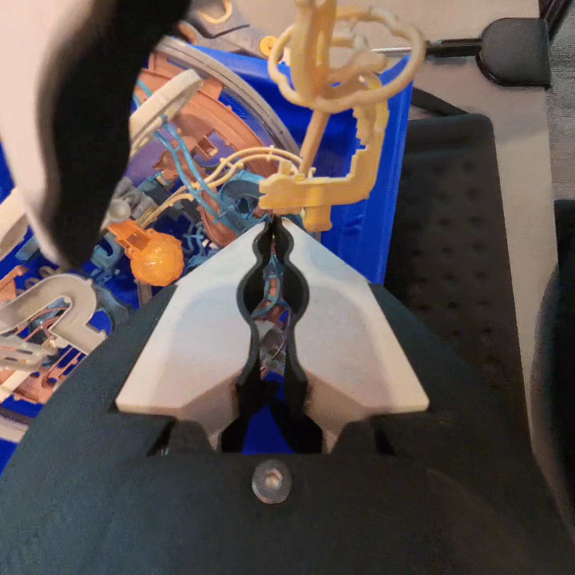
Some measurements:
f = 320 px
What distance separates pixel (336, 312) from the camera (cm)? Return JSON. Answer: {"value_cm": 9}
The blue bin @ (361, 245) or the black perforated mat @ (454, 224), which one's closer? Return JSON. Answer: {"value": "blue bin"}
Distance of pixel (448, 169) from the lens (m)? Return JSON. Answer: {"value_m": 0.25}
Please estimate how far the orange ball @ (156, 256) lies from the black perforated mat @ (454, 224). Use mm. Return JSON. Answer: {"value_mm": 224}
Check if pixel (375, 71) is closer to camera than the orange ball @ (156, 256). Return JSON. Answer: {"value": true}
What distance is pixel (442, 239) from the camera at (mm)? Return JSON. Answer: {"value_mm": 258}
